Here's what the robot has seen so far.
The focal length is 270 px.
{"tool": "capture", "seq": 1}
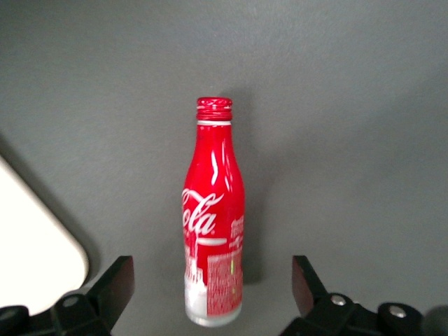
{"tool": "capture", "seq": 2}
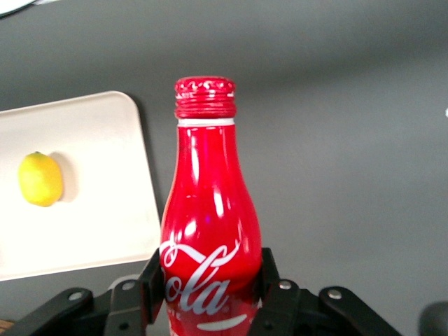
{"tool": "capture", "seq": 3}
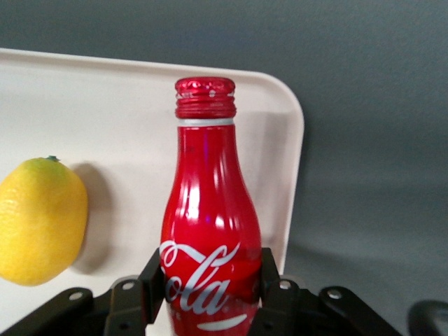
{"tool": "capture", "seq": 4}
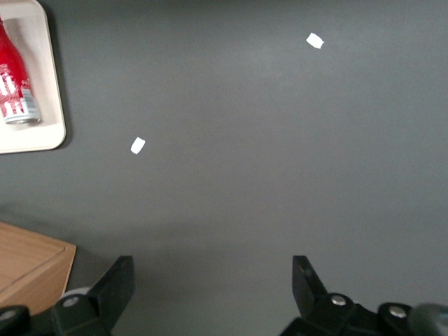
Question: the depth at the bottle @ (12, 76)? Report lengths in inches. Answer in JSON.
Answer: {"result_in": 18.0}

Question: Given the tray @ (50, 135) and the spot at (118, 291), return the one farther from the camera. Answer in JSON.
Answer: {"result": "tray @ (50, 135)"}

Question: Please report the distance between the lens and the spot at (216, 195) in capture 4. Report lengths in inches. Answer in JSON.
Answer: {"result_in": 20.5}

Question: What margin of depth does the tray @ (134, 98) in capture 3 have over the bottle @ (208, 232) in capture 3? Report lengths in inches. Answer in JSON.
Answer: {"result_in": 3.5}

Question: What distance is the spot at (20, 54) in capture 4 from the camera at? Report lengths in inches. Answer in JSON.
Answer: {"result_in": 19.3}

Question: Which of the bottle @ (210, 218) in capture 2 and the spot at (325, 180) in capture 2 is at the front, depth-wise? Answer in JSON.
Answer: {"result": "bottle @ (210, 218) in capture 2"}

